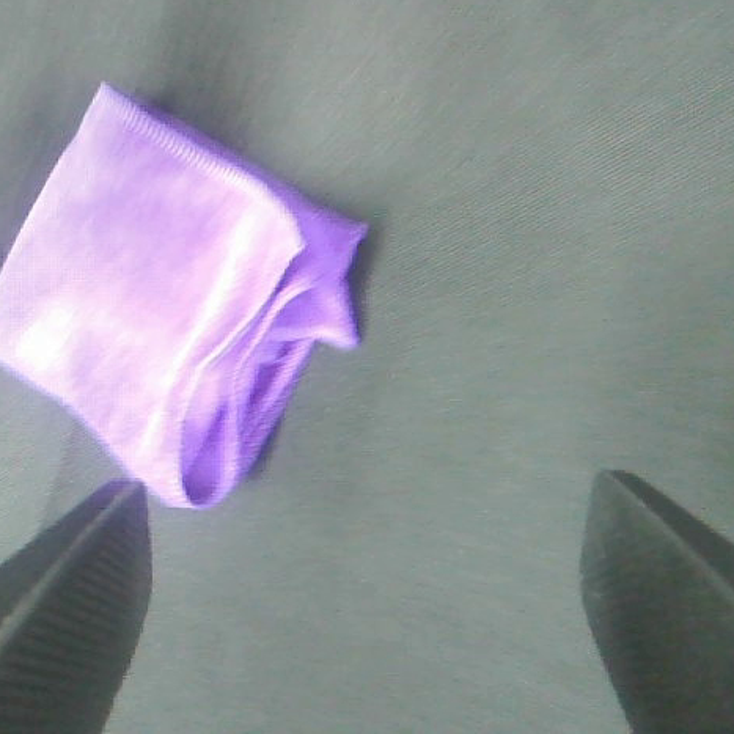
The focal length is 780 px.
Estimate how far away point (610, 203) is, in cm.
34.4
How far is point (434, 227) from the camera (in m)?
0.363
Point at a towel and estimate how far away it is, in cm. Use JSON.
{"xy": [156, 348], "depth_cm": 37.6}
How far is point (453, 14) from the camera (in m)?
0.363
